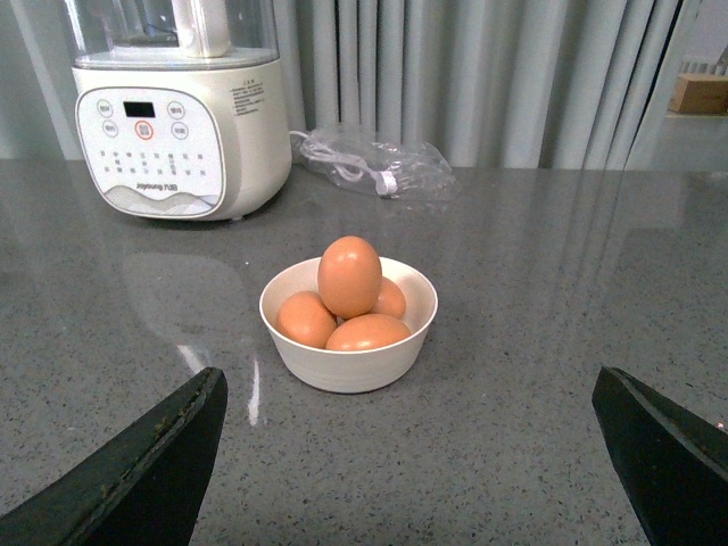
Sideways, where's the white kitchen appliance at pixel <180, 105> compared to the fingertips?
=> left: 18.2 cm
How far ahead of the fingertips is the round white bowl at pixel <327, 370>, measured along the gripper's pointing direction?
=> 13.3 cm
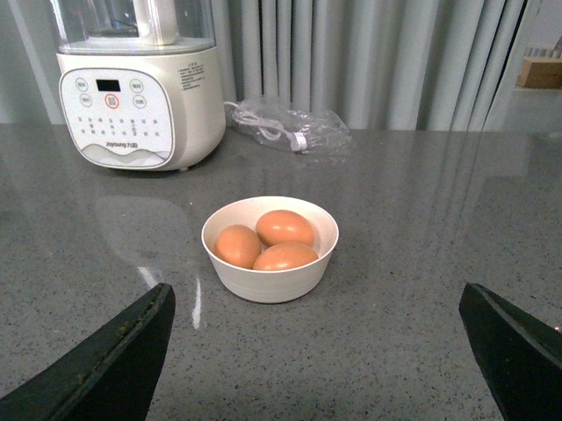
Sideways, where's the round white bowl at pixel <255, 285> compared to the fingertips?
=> left: 2.9 cm
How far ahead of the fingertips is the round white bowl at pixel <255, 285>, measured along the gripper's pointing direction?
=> 13.2 cm
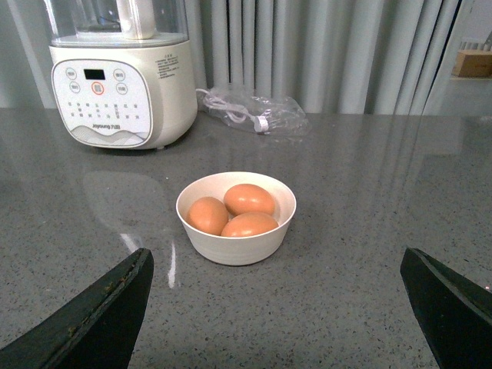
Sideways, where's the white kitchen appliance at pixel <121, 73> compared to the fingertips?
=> left: 18.3 cm
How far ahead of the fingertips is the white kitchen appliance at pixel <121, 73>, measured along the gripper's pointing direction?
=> 37.0 cm
